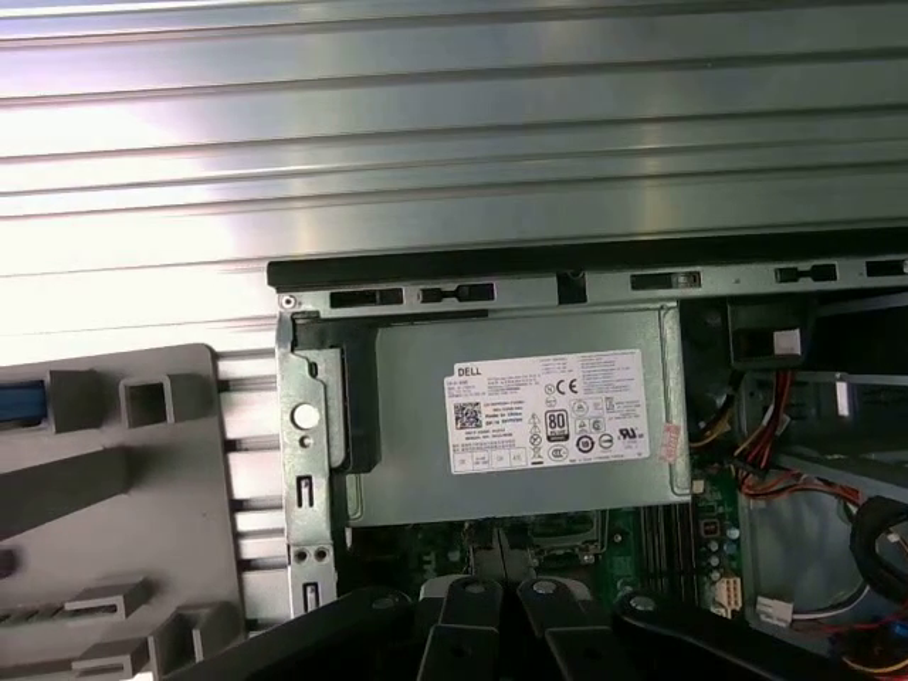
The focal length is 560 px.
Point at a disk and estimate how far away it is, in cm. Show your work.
Position in the image: (17, 403)
Opposite edges: (24, 382), (24, 426)
Span in pixels = 426 − 382 = 44 px
Actual span ≈ 2.5 cm
Distance from the camera = focal length × actual span / span in pixels = 560 × 2.5 / 44 = 31.8 cm
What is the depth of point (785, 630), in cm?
35.9
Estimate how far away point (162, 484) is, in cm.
36.2
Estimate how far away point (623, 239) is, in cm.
37.7
